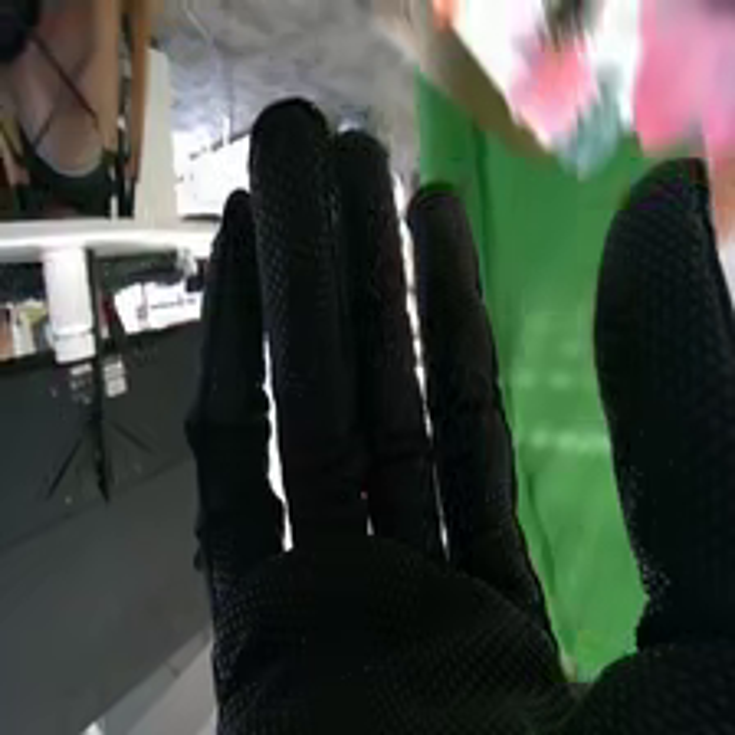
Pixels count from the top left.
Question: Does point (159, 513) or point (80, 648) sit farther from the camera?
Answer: Point (159, 513)

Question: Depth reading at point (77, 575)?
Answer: About 22.2 inches

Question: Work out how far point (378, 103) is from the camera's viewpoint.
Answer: About 103.9 inches

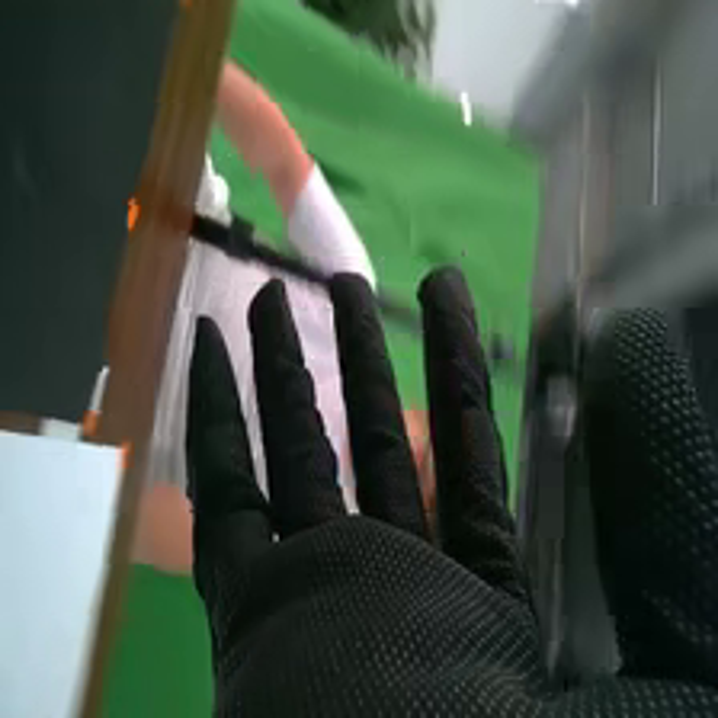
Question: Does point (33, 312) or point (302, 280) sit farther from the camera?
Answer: Point (302, 280)

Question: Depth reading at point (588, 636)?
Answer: About 123.8 inches

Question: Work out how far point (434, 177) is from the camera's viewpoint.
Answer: About 67.6 inches

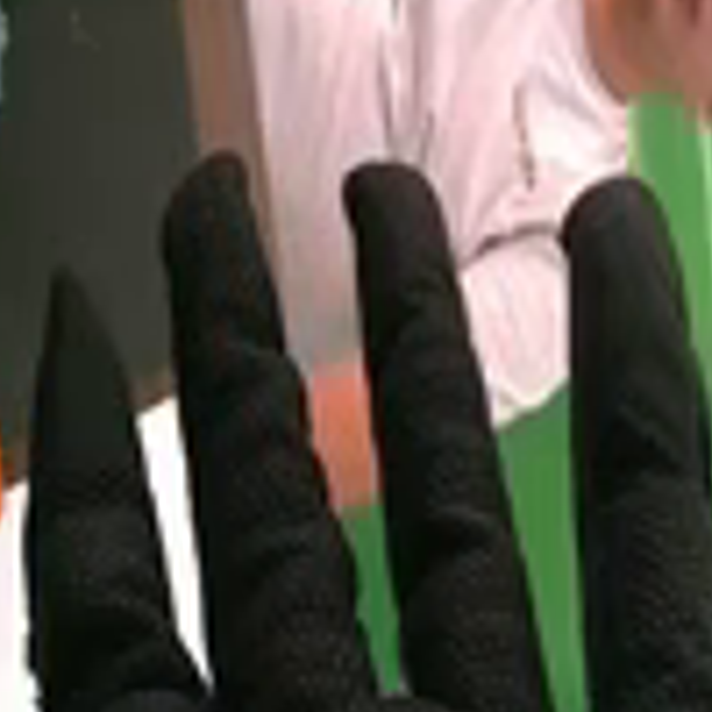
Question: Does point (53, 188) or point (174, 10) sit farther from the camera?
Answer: Point (174, 10)

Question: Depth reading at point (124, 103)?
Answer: About 13.8 inches

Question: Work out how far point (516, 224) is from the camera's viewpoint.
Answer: About 31.1 inches

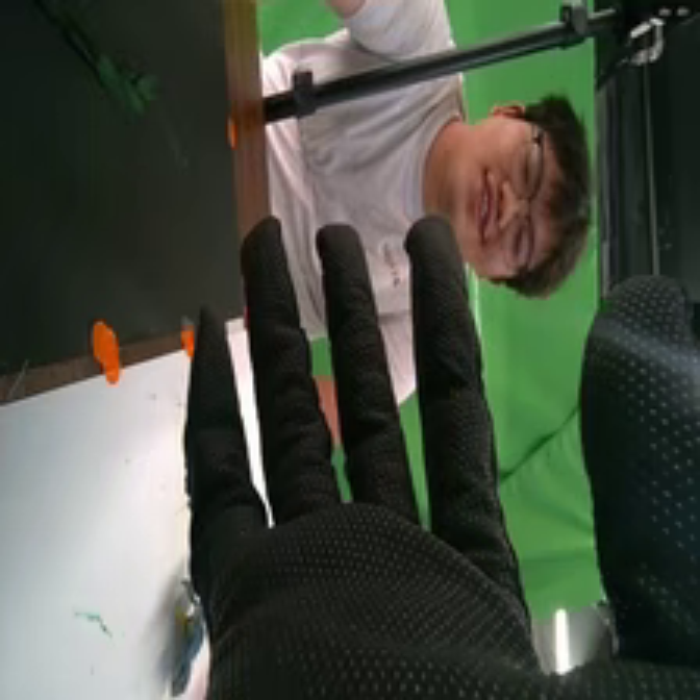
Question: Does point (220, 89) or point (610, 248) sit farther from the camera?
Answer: Point (610, 248)

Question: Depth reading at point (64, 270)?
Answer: About 6.7 inches

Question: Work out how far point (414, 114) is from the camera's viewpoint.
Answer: About 25.7 inches

